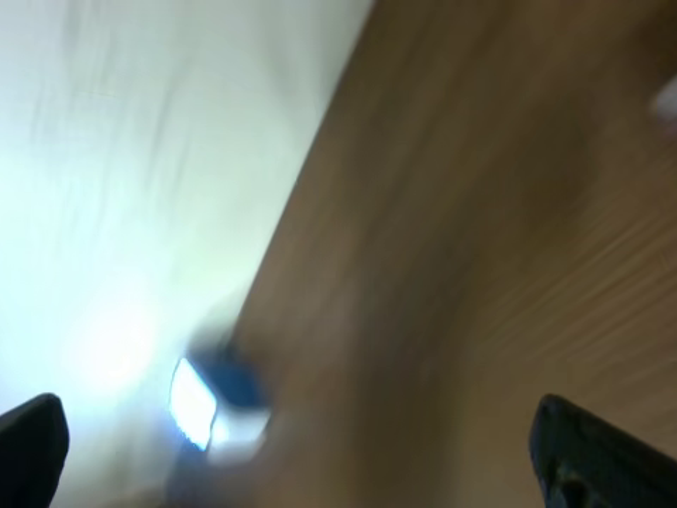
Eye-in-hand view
What distance is the surface at (649, 275) from the camera at? A rough figure will do.
Answer:
0.21 meters
Which is nearer to the camera, would you say: the surface at (250, 409) or the surface at (291, 109)?
Answer:
the surface at (291, 109)
Camera-to-surface at (186, 28) range? A rough figure will do.
Answer:
0.28 meters
Check: the surface at (184, 466) nearer than 0.4 meters to camera? Reply YES or NO.
Answer:
NO
